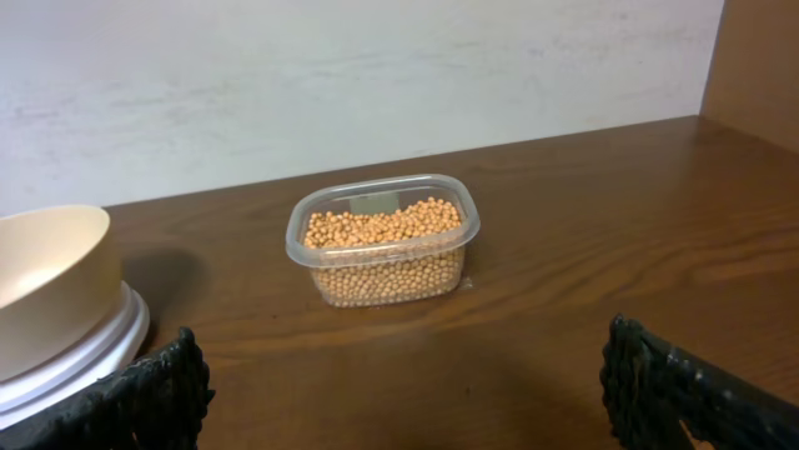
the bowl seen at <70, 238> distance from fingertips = 39.3 centimeters
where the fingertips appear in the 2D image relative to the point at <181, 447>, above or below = above
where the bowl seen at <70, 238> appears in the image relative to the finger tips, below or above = above
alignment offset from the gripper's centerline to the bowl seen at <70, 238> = 29.3 centimeters left, then 9.0 centimeters down
